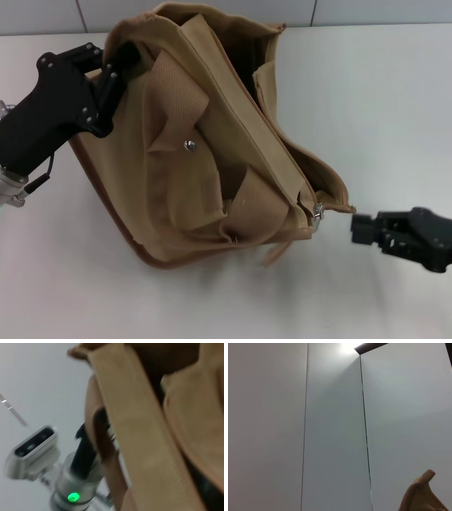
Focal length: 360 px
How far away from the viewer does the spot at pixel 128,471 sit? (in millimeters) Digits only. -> 269
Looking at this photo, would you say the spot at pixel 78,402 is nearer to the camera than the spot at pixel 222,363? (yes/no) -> No
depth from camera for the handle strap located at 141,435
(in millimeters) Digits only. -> 278
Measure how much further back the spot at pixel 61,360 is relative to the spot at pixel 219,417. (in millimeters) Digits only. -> 703
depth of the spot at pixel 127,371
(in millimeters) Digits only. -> 318
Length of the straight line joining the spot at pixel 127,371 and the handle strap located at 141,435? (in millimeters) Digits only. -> 69
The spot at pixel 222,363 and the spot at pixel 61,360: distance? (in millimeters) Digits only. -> 724
